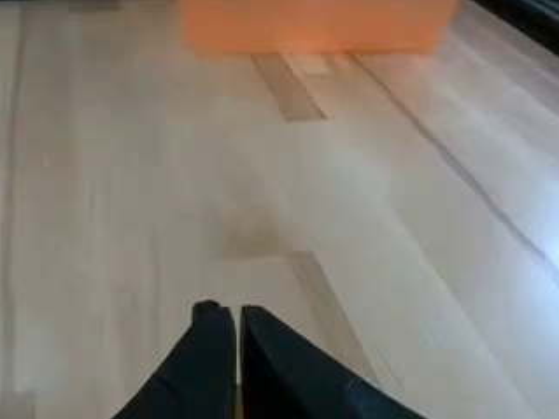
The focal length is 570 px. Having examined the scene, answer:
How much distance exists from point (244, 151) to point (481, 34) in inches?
9.31

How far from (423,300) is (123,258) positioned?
114 millimetres

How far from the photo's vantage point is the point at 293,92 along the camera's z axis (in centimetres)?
33.5

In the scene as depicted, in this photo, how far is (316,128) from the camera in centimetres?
30.6

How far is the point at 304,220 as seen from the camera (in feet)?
0.810

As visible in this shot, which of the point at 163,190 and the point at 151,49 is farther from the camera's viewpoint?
the point at 151,49

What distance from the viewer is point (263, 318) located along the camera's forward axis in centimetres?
9.9

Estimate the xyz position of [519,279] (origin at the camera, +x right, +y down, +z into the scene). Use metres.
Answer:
(0.092, 0.027, 0.235)

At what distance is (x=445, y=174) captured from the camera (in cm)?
28.7

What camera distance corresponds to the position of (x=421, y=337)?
0.205 meters

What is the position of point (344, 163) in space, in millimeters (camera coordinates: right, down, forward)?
(30, -22, 284)

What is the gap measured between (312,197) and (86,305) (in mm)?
113

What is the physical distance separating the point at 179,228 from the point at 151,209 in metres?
0.017

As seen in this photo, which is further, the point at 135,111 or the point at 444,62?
the point at 444,62

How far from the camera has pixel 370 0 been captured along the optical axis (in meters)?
0.361

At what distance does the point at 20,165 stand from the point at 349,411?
23.0 cm

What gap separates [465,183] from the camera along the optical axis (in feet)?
0.929

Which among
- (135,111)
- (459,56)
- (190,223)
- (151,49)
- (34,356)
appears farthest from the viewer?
(459,56)

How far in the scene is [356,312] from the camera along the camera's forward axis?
21.0 cm

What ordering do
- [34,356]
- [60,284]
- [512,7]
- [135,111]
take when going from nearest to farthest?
[34,356] < [60,284] < [135,111] < [512,7]

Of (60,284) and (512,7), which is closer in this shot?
(60,284)

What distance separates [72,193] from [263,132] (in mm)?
105

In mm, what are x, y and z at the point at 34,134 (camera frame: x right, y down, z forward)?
(-124, -39, 275)
